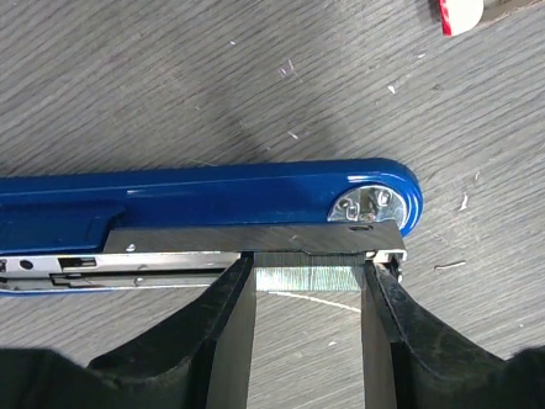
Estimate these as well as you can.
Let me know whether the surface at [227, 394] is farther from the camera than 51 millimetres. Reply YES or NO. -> YES
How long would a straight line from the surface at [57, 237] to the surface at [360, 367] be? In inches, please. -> 6.3 inches
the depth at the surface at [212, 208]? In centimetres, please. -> 16.3 centimetres
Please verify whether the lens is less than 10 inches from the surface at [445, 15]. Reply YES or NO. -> YES
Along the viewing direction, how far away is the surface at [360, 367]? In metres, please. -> 0.241 metres
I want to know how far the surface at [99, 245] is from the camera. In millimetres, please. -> 151 millimetres
